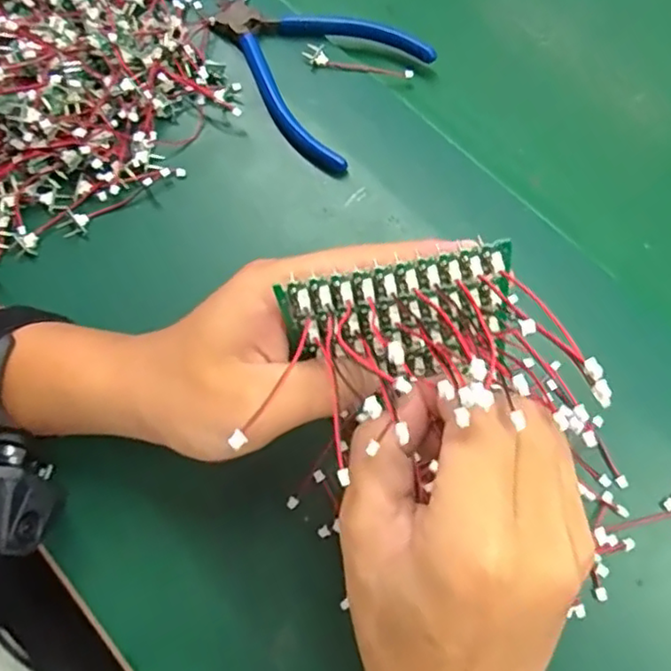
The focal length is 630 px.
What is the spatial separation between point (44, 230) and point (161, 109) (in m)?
0.095

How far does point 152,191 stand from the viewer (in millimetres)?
353

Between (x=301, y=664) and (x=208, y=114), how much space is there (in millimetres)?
289

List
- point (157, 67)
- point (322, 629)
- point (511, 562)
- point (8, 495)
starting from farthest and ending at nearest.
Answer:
1. point (157, 67)
2. point (322, 629)
3. point (8, 495)
4. point (511, 562)

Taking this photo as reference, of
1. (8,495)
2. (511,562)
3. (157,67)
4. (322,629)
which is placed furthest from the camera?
(157,67)

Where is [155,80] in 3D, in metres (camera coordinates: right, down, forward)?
(-0.105, -0.149, 0.354)

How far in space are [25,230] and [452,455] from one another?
272 mm

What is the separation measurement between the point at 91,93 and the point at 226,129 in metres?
0.077

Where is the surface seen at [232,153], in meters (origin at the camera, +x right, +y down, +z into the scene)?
(-0.061, -0.108, 0.364)

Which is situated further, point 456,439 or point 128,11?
point 128,11

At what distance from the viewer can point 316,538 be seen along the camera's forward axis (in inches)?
11.99

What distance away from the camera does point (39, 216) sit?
1.140 ft

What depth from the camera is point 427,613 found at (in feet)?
0.614

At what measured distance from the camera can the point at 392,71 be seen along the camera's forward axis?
371 mm

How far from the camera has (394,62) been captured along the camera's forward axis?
370mm

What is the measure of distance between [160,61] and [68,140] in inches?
2.81

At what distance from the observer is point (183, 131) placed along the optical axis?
1.212 feet

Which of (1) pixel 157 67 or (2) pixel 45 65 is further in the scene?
(1) pixel 157 67

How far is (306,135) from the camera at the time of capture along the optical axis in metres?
0.344

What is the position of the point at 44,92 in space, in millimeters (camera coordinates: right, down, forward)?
(-151, -126, 319)

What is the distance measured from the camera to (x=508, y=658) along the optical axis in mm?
193

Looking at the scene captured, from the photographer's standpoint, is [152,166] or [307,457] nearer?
[307,457]

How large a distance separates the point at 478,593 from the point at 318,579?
0.447 ft
